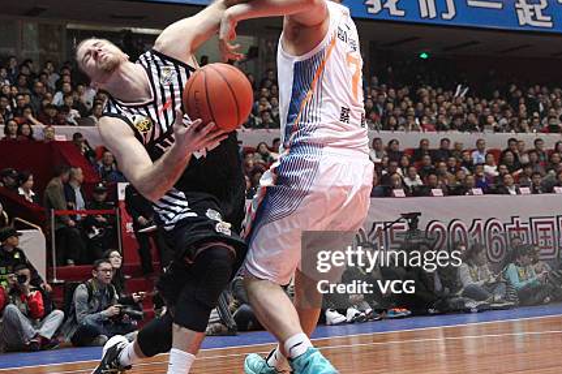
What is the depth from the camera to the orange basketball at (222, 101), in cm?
417.2
